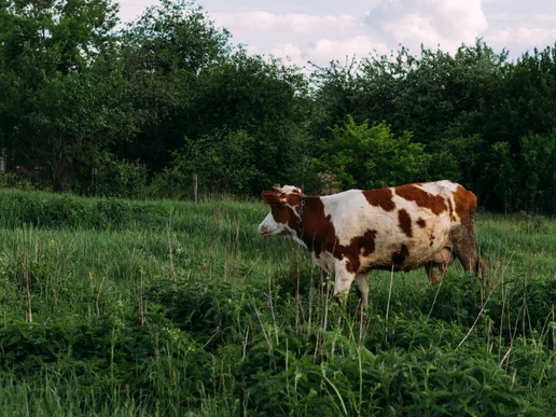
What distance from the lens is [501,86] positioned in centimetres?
2859

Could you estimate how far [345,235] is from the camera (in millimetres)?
8516

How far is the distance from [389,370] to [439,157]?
2220 centimetres

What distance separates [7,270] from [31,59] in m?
17.9

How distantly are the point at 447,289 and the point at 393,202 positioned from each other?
1.46 metres

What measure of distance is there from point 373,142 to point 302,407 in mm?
18300

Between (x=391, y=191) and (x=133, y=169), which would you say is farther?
(x=133, y=169)

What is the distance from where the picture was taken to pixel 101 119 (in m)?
24.8

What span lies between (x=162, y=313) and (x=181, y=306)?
0.75 feet

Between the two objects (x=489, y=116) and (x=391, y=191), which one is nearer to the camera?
(x=391, y=191)

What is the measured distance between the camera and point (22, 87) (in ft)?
82.3

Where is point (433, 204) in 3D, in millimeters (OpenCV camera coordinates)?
(1820, -50, 9026)

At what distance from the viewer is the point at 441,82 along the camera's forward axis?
31.0 m

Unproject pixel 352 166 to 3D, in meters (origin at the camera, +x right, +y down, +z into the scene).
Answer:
(2.17, -1.22, 22.37)

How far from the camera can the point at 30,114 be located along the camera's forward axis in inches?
952

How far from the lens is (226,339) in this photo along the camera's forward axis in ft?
19.6

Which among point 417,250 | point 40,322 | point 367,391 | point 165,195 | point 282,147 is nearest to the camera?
point 367,391

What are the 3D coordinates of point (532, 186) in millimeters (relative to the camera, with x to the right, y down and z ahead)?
(8422, -712, 25530)

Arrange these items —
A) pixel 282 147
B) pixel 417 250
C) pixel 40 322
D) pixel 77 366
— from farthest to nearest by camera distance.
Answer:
pixel 282 147 → pixel 417 250 → pixel 40 322 → pixel 77 366

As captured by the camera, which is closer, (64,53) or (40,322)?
(40,322)

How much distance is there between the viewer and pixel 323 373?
14.7 ft

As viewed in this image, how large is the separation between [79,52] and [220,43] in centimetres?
1150

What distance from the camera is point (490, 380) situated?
4.56 m
